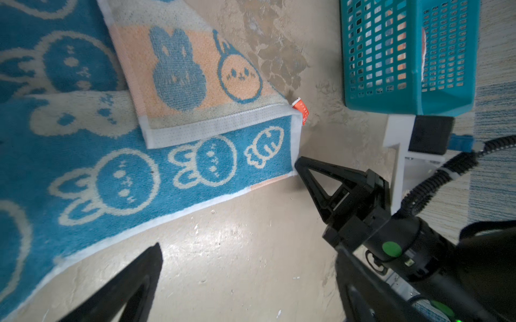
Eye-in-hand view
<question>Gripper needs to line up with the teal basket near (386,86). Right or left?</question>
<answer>Right.</answer>
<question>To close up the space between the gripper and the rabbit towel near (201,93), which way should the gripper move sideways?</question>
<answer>Left.</answer>
